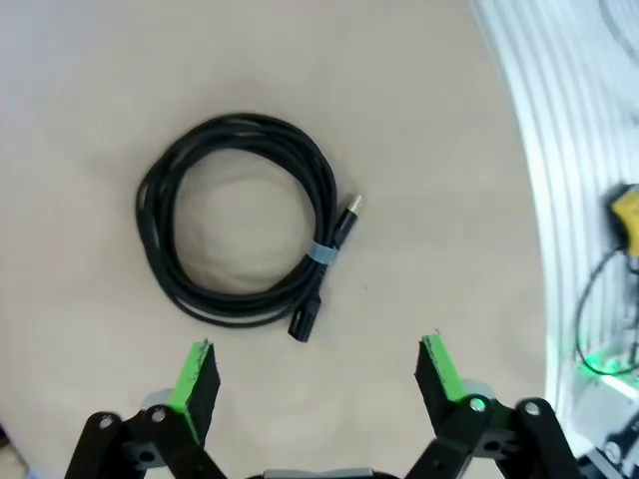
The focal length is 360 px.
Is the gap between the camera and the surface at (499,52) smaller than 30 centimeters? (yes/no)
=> no
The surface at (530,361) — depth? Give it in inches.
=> 10.5 inches
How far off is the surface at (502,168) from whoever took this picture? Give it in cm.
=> 23.7 centimeters
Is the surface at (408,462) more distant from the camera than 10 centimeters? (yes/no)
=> yes
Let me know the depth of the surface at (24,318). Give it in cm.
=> 24.8 centimeters
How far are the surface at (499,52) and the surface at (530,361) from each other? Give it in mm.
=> 347 millimeters
